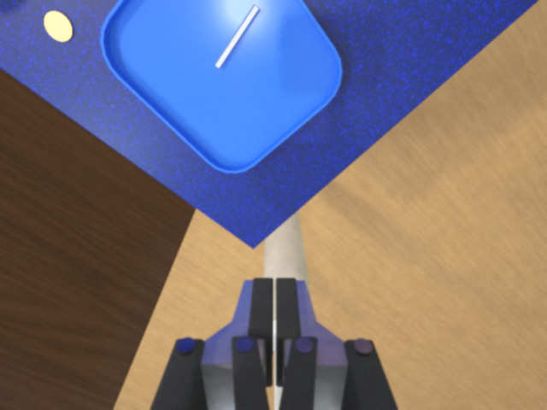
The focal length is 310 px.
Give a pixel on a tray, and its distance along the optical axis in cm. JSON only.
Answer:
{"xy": [232, 96], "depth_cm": 32.4}

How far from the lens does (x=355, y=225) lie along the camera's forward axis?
1404 mm

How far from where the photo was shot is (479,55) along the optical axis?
1.049 m

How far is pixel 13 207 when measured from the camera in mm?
592

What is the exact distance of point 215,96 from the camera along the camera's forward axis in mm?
324

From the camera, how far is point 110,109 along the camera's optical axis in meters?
0.333

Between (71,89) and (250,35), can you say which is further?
(71,89)

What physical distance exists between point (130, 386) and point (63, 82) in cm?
232.8

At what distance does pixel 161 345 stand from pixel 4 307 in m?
1.547

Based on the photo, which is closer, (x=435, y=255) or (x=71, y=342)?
(x=71, y=342)

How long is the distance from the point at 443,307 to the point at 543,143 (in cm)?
94.6

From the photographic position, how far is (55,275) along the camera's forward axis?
56.5cm

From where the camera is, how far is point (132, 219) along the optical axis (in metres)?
0.791

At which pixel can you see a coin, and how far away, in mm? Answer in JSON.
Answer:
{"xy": [58, 26], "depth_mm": 292}

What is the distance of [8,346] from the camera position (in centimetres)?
45.0

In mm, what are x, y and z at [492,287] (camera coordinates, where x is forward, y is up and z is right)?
(1609, -435, 1156)

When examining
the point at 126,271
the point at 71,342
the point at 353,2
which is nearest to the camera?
the point at 353,2

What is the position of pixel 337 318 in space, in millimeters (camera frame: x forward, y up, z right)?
(1724, -640, 360)

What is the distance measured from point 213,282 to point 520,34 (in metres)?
1.597
